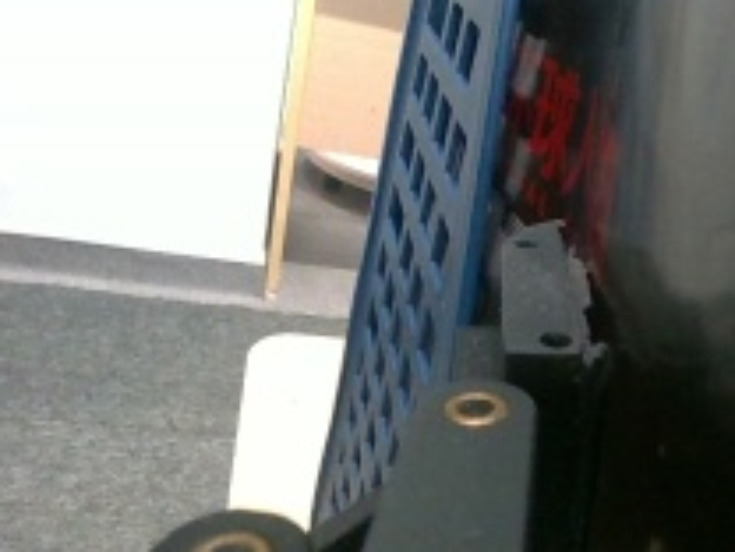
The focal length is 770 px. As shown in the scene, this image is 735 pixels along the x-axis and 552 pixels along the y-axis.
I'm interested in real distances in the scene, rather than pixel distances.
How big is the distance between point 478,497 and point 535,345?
26mm

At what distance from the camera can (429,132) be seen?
0.584 feet

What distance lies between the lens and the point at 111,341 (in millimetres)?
1469

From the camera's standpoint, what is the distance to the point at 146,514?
1145mm

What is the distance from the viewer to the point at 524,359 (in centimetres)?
8.3

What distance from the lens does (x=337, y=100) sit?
1.518 m

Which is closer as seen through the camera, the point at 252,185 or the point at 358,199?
the point at 252,185

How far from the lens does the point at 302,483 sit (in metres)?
0.376

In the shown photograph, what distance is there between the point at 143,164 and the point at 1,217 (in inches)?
11.13

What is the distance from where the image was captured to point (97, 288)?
5.275 feet

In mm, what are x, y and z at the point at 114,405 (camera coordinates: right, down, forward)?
(-393, 204, 1328)

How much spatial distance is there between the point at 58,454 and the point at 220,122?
2.095ft

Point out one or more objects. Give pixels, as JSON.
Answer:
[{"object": "blue wall", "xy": [443, 207]}]

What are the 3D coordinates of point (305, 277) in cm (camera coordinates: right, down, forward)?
(-12.9, 0.2, 176.8)

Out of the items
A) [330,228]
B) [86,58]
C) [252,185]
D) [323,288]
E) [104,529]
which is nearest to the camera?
[104,529]

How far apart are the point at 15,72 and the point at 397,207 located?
142.0cm

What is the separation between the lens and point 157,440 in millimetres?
1272

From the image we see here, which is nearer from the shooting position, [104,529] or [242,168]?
[104,529]
